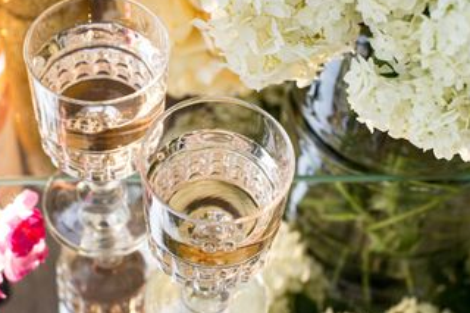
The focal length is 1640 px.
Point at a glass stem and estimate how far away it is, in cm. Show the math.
Position in the image: (105, 212)
Edge pixels: (99, 182), (110, 247)
Apparent span = sqrt((110 - 99)^2 + (247 - 182)^2) = 66 px
True span ≈ 3.7 cm
Depth = focal length * true span / apparent span = 1640 * 3.7 / 66 = 91.9 cm
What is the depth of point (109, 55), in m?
0.89
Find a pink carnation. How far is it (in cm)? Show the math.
Position in the image: (16, 238)
Edge pixels: (5, 275), (31, 191)
Apparent span = sqrt((31 - 5)^2 + (275 - 191)^2) = 88 px
True span ≈ 4.7 cm
Depth = focal length * true span / apparent span = 1640 * 4.7 / 88 = 87.6 cm
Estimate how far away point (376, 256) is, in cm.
95.8
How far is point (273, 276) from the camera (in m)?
0.94
